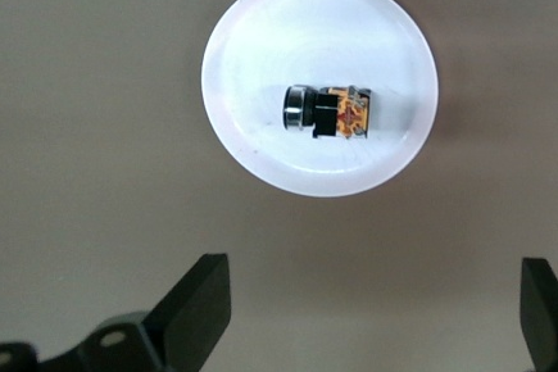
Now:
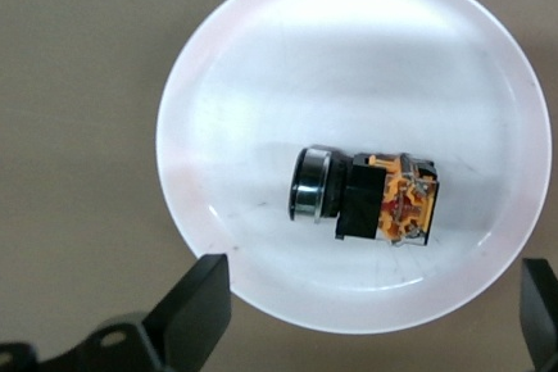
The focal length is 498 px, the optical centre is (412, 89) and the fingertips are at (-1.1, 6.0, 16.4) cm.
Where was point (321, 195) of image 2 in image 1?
[301, 113]
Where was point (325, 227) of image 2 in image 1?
[306, 132]
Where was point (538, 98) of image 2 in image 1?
[426, 48]
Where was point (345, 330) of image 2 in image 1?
[324, 194]
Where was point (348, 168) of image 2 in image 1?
[316, 96]
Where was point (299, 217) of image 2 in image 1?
[290, 127]
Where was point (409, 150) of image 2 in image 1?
[355, 83]
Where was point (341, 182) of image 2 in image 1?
[312, 104]
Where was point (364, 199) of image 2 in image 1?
[327, 113]
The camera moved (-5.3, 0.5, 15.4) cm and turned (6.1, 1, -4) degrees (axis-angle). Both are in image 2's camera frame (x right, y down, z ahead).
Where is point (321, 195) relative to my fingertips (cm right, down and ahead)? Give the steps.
Match in image 1: (301, 113)
Lens distortion: small
Corrected for the turn = (301, 113) rotated by (-6.1, -1, 4) degrees = (287, 159)
Parallax in y = 159 - 195 = -36 px
Pixels from centre = 159 - 89 = 70 px
Depth = (focal length × move down - pixels from centre × move ahead) / parallax = (498 × 0.5 - 70 × 15.4) / (-36) = (249 - 1078) / (-36) = -829 / (-36) = 23.0 cm
Right of the camera = (x - centre x) × depth / focal length = (321 - 412) × 23.0 / 498 = -4.2 cm
Down from the camera = (y - centre y) × depth / focal length = (195 - 89) × 23.0 / 498 = 4.9 cm
Offset = (right, down, depth) - fingertips = (-4.2, 4.9, 23.0) - (-1.1, 6.0, 16.4) = (-3.1, -1.1, 6.6) cm
Is that point where the fingertips would close? no
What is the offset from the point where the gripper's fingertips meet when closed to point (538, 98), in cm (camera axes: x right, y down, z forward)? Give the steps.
Match in image 1: (426, 48)
Lens distortion: small
Corrected for the turn = (426, 48) rotated by (-6.1, -1, 4) degrees = (418, 102)
Parallax in x = 418 - 538 = -120 px
Pixels from centre = 418 - 412 = 6 px
Depth = (focal length × move right - pixels from centre × move ahead) / parallax = (498 × (-5.3) - 6 × 15.4) / (-120) = (-2639.4 - 92.4) / (-120) = -2731.8 / (-120) = 22.8 cm
Right of the camera = (x - centre x) × depth / focal length = (538 - 412) × 22.8 / 498 = 5.8 cm
Down from the camera = (y - centre y) × depth / focal length = (98 - 89) × 22.8 / 498 = 0.4 cm
Offset = (right, down, depth) - fingertips = (5.8, 0.4, 22.8) - (-1.1, 6.0, 16.4) = (6.9, -5.6, 6.4) cm
Is that point where the fingertips would close? no
